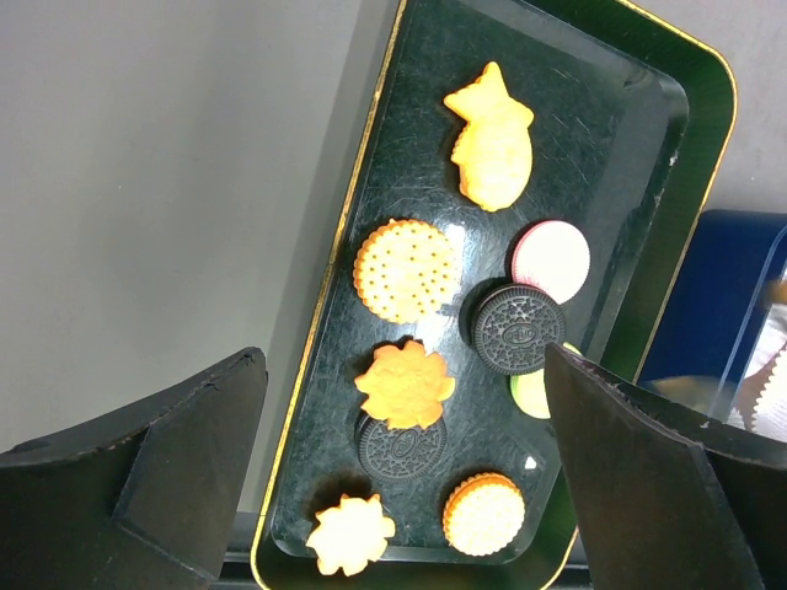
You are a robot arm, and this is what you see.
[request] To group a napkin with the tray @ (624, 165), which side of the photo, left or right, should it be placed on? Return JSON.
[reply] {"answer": "right"}
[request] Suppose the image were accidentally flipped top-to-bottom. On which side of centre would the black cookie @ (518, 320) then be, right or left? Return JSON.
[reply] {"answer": "right"}
